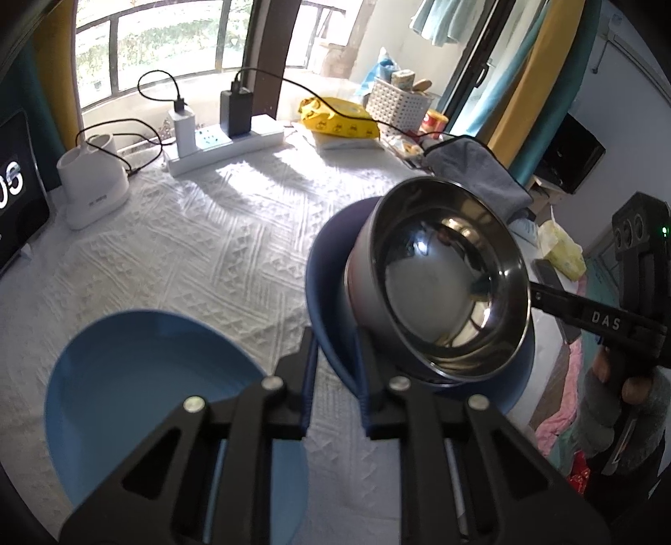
Find the distance between the dark blue plate seen at (331, 268) and the camera. Answer in cm. Reply in plain English.
Answer: The dark blue plate seen at (331, 268) lies at roughly 15 centimeters from the camera.
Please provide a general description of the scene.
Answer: The view shows a table with a white patterned covering, on which there are blue dishware, a shiny metal vessel and several items near a window. Black gripper fingers extend from the lower edge of the image. At the right, a gloved hand holds another black device.
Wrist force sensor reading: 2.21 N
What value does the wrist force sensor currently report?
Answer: 2.21 N.
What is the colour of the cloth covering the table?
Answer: White.
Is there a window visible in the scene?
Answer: Yes, there is.
